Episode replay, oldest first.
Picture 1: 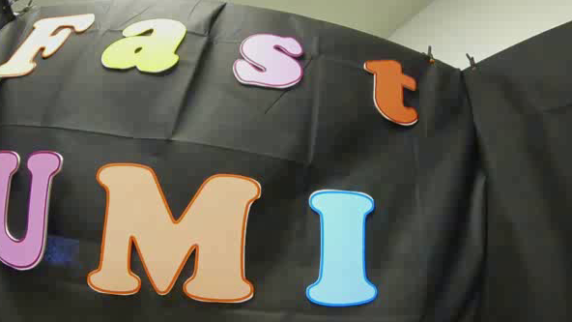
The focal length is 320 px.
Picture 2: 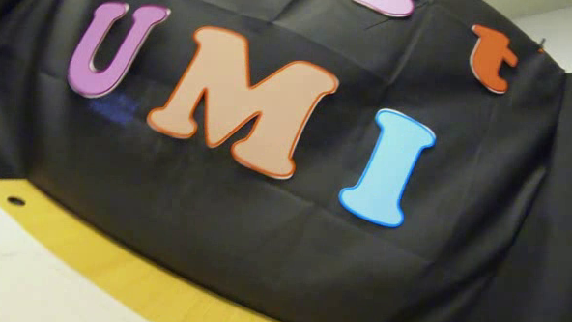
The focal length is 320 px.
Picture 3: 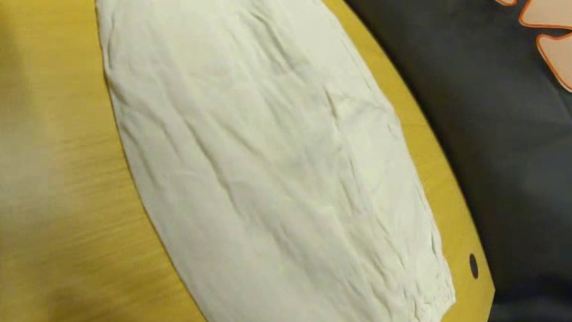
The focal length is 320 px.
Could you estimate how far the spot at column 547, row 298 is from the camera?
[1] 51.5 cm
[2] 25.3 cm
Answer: [1] 51.5 cm
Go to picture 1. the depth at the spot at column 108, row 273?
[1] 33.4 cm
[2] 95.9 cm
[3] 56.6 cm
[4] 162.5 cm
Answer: [3] 56.6 cm
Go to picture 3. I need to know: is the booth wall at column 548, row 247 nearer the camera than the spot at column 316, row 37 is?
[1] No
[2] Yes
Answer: [1] No
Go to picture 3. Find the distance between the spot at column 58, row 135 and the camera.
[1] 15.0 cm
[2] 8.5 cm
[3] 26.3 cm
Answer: [1] 15.0 cm
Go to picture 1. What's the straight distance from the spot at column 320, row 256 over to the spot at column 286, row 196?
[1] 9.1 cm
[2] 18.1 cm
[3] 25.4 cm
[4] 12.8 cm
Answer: [2] 18.1 cm
